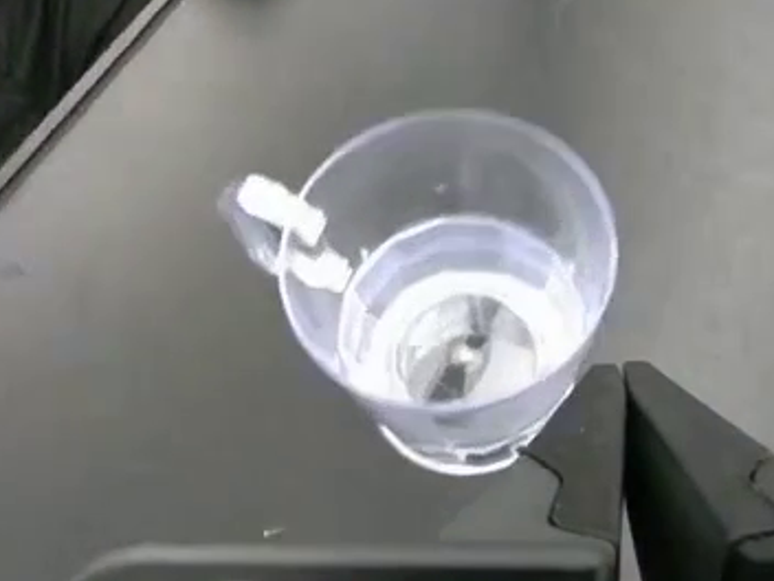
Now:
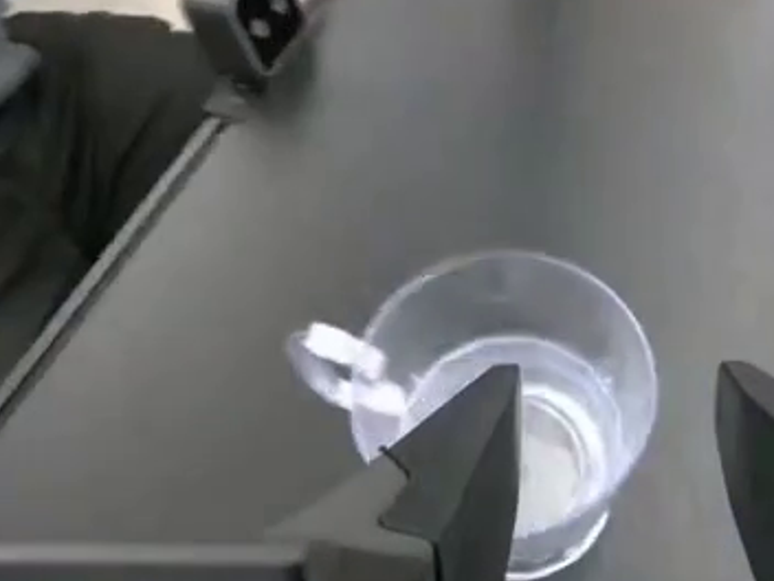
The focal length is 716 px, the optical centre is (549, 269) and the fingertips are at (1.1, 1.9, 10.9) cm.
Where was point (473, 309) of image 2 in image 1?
[431, 184]
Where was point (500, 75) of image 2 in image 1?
out of view
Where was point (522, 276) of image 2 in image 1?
[480, 143]
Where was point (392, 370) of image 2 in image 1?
[331, 236]
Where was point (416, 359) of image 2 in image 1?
[364, 231]
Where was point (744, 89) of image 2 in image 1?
out of view
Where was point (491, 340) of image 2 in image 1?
[449, 219]
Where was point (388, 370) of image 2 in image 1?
[326, 235]
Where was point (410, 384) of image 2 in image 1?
[357, 258]
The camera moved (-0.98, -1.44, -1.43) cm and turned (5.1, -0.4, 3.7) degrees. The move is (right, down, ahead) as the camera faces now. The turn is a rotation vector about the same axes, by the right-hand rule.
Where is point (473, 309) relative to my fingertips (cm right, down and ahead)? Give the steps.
Match in image 1: (431, 184)
Lens distortion: small
Without the rotation = (431, 184) rotated by (-5.1, 0.4, -3.7) degrees = (434, 256)
Parallax in y = 256 - 309 = -53 px
Pixels from centre = 256 - 269 = -13 px
Depth = (focal length · move down - pixels from centre · move ahead) / parallax = (716 · (-1.44) - (-13) · (-1.43)) / (-53) = (-1031.04 - 18.59) / (-53) = -1049.63 / (-53) = 19.8 cm
Right of the camera = (x - centre x) · depth / focal length = (473 - 549) · 19.8 / 716 = -2.1 cm
Down from the camera = (y - centre y) · depth / focal length = (309 - 269) · 19.8 / 716 = 1.1 cm
Offset = (right, down, depth) - fingertips = (-2.1, 1.1, 19.8) - (1.1, 1.9, 10.9) = (-3.2, -0.8, 8.9) cm
If I closed now, would that point be between the fingertips? no
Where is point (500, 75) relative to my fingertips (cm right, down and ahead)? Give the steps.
Match in image 1: out of view, so can't triangulate
Depth by eye ≈ 33.5 cm
Right of the camera = (x - centre x) · depth / focal length = (500 - 549) · 33.5 / 716 = -2.3 cm
Down from the camera = (y - centre y) · depth / focal length = (75 - 269) · 33.5 / 716 = -9.1 cm
Offset = (right, down, depth) - fingertips = (-2.3, -9.1, 33.5) - (1.1, 1.9, 10.9) = (-3.4, -11.0, 22.6) cm
If I closed now, would that point be between the fingertips? no
